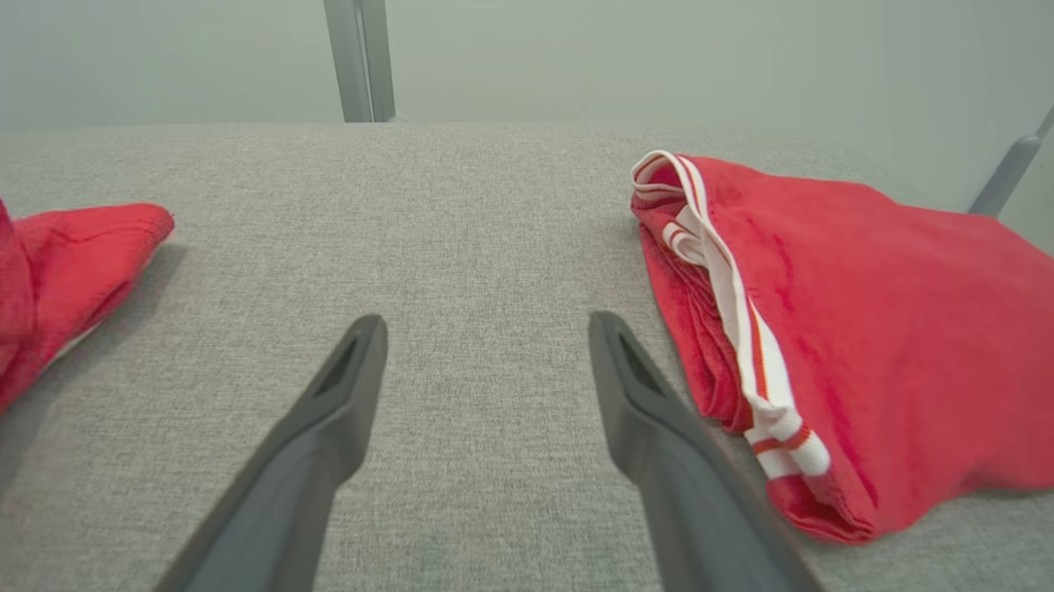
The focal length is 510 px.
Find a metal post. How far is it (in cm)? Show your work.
Location: (345, 20)
Opposite edges: (327, 22), (385, 18)
Size in pixels = sqrt((385 - 327)**2 + (22 - 18)**2) = 58 px
Actual size ~ 7.4 cm
Depth = focal length * actual size / size in pixels = 510 * 7.4 / 58 = 65.1 cm
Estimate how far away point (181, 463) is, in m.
0.163
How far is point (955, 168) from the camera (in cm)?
76.6
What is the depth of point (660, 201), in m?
0.244
